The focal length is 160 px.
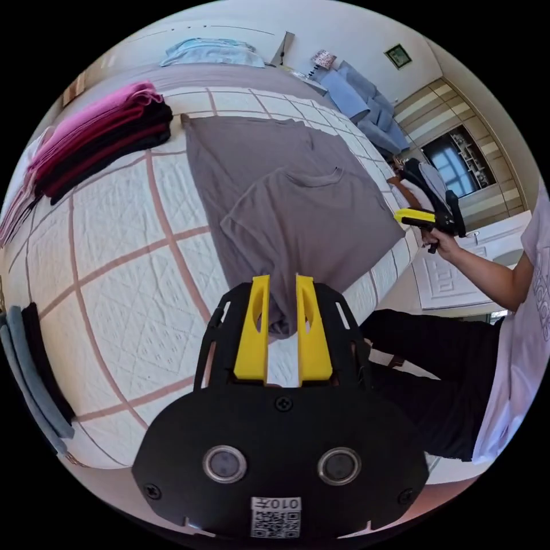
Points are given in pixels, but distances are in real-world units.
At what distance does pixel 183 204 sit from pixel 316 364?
281mm

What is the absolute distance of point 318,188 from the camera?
0.338 metres

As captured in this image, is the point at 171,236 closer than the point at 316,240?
Yes

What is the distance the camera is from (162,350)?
0.174 metres

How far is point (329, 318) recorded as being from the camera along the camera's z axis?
0.281ft

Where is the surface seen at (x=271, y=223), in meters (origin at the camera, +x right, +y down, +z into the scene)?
(-0.009, -0.099, 0.267)

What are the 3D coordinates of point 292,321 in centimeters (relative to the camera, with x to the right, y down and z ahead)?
(2.3, 6.0, 23.3)

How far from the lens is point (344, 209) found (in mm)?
361

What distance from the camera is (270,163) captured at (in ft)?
0.985

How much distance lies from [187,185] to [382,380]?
659 mm

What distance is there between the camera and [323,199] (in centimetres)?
33.6

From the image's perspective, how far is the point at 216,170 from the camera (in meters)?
0.250

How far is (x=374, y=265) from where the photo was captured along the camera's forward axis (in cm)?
39.5

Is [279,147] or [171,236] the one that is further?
[279,147]

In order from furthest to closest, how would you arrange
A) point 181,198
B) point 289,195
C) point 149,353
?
point 289,195 > point 181,198 > point 149,353

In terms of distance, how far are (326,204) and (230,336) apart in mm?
357

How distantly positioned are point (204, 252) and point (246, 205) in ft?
0.344

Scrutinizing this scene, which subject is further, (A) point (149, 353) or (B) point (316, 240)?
(B) point (316, 240)

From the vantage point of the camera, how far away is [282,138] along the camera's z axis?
343mm

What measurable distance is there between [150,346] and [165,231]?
0.168m

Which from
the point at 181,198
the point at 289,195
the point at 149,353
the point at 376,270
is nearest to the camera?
the point at 149,353

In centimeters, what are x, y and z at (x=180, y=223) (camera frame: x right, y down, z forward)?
(-15.0, -8.9, 21.4)

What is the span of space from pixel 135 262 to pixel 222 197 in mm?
174
